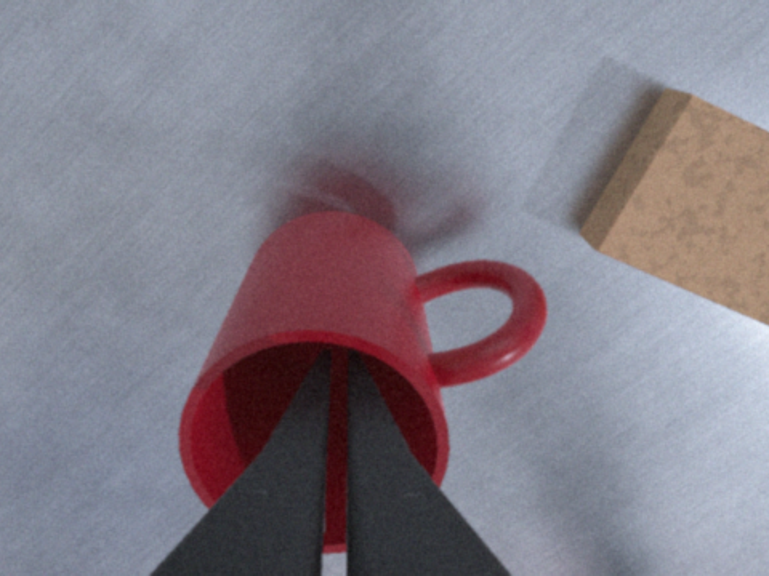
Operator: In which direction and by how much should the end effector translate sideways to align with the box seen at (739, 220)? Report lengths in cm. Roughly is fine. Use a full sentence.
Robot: Seen from the wrist camera, the box seen at (739, 220) is offset from the fingertips by 14 cm right.
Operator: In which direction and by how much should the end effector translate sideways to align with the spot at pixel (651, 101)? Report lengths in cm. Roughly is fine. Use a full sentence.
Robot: Seen from the wrist camera, the spot at pixel (651, 101) is offset from the fingertips by 11 cm right.
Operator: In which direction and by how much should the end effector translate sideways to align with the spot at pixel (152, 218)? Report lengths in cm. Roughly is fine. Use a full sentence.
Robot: Seen from the wrist camera, the spot at pixel (152, 218) is offset from the fingertips by 7 cm left.
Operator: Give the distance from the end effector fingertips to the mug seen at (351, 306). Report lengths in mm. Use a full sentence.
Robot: From the fingertips, the distance to the mug seen at (351, 306) comes to 16 mm.
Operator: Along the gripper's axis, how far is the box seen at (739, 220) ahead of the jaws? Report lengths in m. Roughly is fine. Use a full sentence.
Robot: Measured along the approach axis, the fingertips are short of the box seen at (739, 220) by 0.06 m.
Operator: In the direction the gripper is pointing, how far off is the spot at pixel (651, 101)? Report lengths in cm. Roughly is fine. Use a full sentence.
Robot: Measured along the approach axis, the fingertips are short of the spot at pixel (651, 101) by 8 cm.
